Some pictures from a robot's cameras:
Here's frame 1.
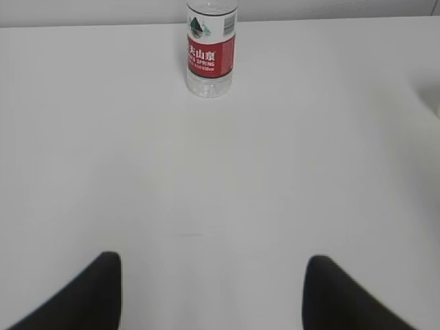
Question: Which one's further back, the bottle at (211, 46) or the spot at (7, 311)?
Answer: the bottle at (211, 46)

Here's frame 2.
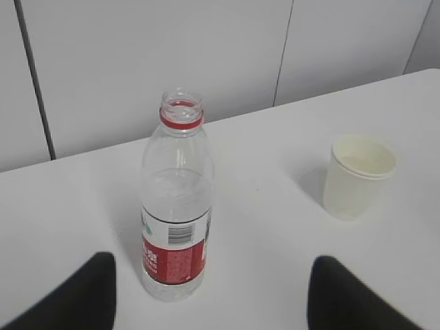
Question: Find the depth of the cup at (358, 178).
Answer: 460 millimeters

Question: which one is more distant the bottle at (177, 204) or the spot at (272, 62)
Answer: the spot at (272, 62)

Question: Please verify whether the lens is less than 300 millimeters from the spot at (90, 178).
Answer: no

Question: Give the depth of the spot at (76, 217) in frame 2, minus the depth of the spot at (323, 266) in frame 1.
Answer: 370 millimeters

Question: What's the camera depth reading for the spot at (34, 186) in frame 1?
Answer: 439 millimeters

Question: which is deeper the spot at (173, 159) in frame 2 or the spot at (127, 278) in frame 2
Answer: the spot at (127, 278) in frame 2

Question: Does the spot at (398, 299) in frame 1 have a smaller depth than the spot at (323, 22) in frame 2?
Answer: yes

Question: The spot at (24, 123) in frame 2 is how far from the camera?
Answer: 530 millimeters

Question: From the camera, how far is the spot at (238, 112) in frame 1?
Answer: 542 millimeters

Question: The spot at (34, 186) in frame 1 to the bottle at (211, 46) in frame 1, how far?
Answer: 258 millimeters

